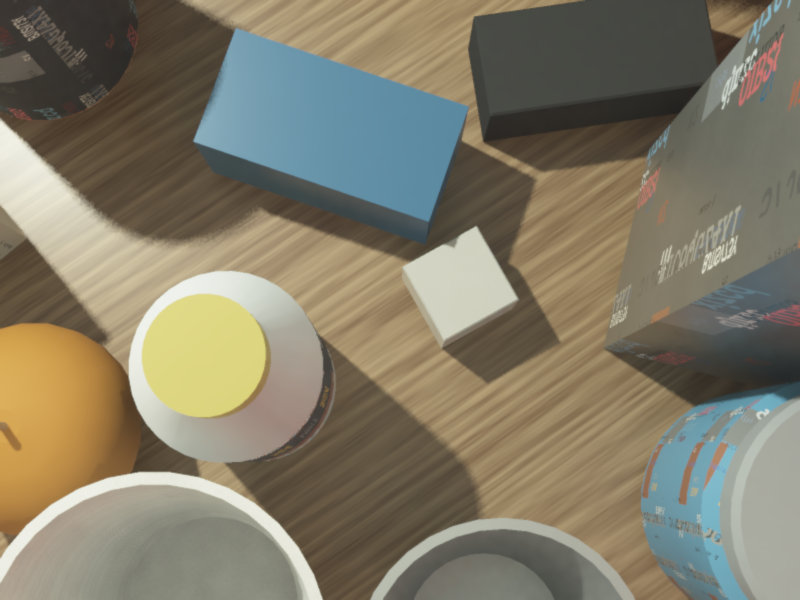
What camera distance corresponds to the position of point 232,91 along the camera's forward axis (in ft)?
1.271

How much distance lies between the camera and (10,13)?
33.6 centimetres

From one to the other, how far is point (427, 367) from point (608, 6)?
133 millimetres

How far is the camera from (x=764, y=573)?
1.004 ft

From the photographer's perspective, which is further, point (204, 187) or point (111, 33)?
point (204, 187)

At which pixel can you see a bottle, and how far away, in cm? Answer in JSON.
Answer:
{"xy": [231, 370], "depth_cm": 29.6}

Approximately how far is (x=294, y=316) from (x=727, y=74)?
131mm

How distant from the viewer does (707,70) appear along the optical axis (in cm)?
39.7

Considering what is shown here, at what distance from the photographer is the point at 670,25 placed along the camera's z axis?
0.399 metres

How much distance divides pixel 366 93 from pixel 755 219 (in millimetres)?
166

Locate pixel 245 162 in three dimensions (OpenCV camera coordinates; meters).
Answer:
(-0.049, -0.044, 0.390)

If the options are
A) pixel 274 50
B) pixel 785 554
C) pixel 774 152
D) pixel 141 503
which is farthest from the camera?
pixel 274 50

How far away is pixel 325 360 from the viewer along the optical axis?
358mm

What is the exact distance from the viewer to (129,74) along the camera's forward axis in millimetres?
432

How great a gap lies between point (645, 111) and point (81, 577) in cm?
23.7

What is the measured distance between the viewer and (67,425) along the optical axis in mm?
360

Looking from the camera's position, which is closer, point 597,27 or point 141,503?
point 141,503

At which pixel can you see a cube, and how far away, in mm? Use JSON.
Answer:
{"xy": [459, 287], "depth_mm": 395}

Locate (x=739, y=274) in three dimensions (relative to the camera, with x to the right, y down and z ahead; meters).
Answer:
(0.070, -0.005, 0.254)
